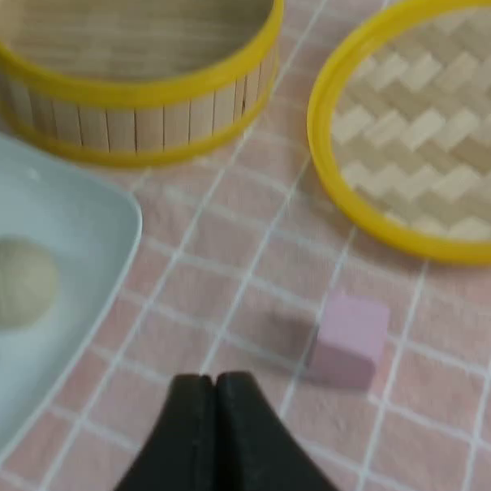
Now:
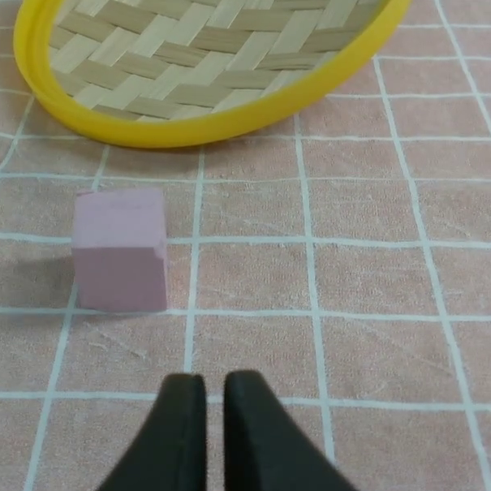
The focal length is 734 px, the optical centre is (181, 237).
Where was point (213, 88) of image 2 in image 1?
[458, 208]
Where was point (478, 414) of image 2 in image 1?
out of view
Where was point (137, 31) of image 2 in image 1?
[409, 119]
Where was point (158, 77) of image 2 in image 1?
[413, 174]
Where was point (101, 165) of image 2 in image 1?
[347, 244]
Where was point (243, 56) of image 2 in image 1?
[490, 183]
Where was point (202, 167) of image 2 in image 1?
[424, 274]
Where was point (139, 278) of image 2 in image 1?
[357, 373]
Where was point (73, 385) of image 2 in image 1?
[291, 427]
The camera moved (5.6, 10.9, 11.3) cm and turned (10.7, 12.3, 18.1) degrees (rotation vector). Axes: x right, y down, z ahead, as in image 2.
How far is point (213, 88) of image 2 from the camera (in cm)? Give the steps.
Same point in image 1: (458, 208)
Lens distortion: small
With the camera's turn undone = (458, 208) rotated by (-10.7, -12.3, -18.1) degrees = (291, 285)
Disparity in y = 285 - 88 = 197 px
Pixels from centre = 285 - 237 = 48 px
Depth = (focal length · move down - pixels from centre · move ahead) / disparity = (734 · 10.9 - 48 · 11.3) / 197 = (8000.6 - 542.4) / 197 = 7458.2 / 197 = 37.9 cm
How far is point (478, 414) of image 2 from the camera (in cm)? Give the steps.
Same point in image 1: out of view, so can't triangulate
Estimated depth ≈ 24.8 cm
